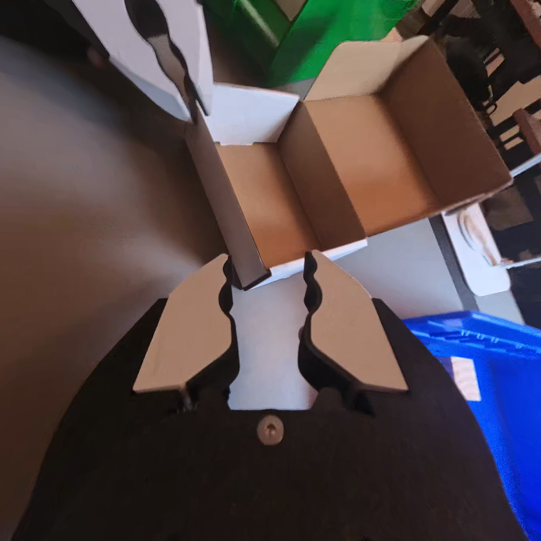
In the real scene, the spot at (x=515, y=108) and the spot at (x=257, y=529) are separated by 198.5 inches, point to point.
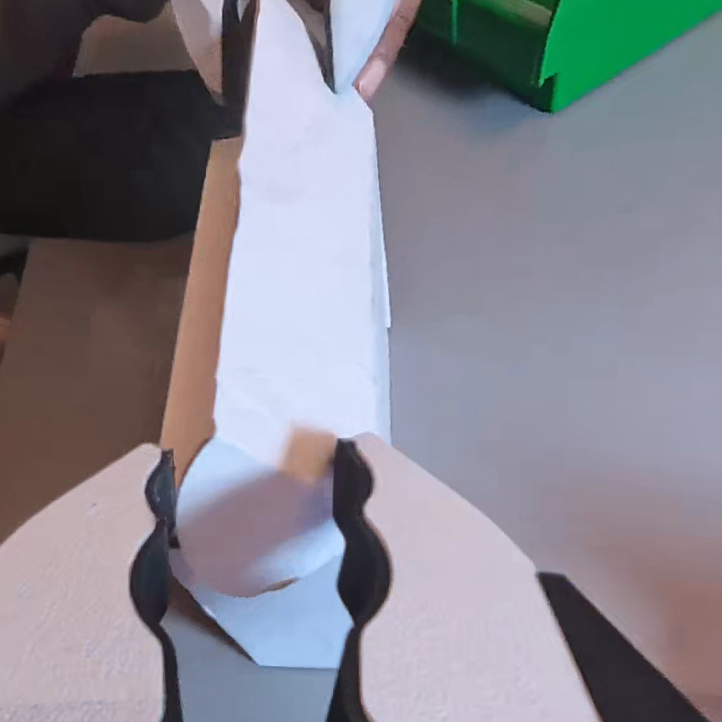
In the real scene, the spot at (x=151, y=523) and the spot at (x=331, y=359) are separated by 2.6 inches, point to point.
